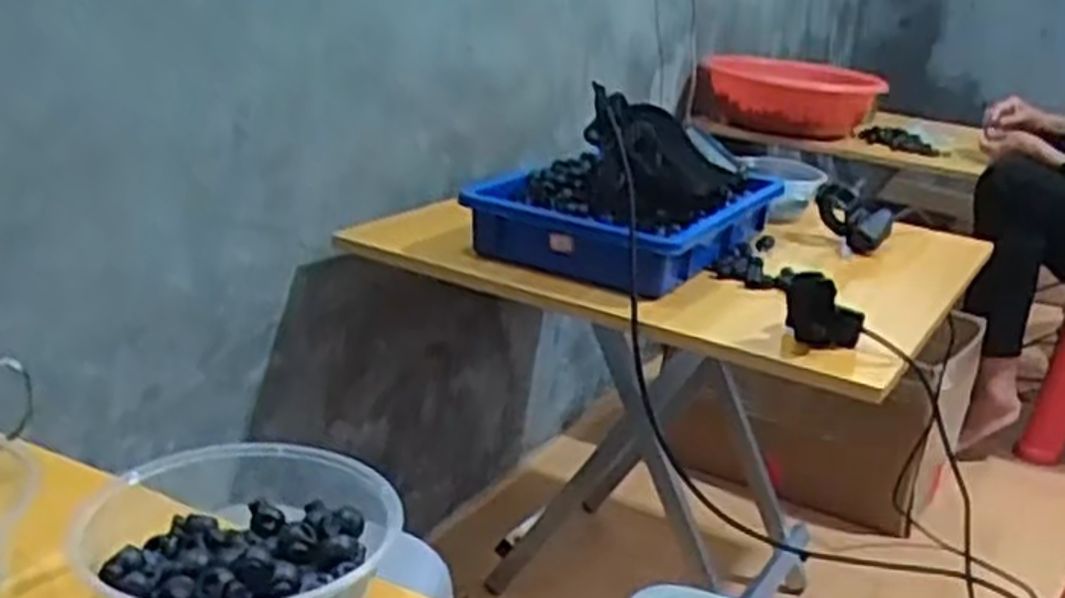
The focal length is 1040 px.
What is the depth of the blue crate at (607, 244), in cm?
116.1
